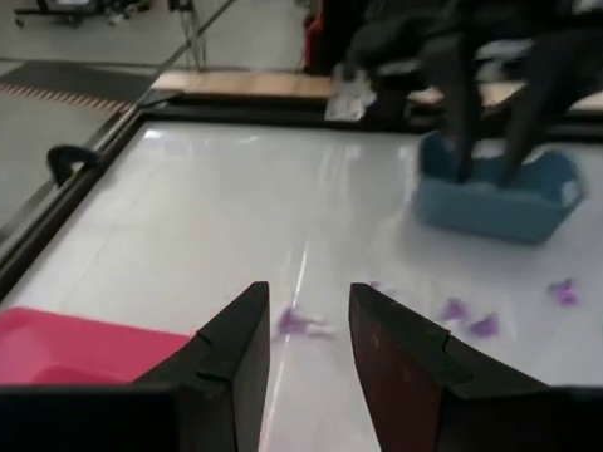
camera distance: the spot at [70, 112] less than the spot at [557, 349]? (yes/no) -> No.
What's the front-to-back distance from the spot at [334, 364] to the spot at [44, 84], relative to the camera? -> 2.396 m.
Depth reading at the spot at [249, 160]? -> 0.535 m.
Looking at this photo, what's the depth of the spot at [172, 280]? -> 0.388 m.
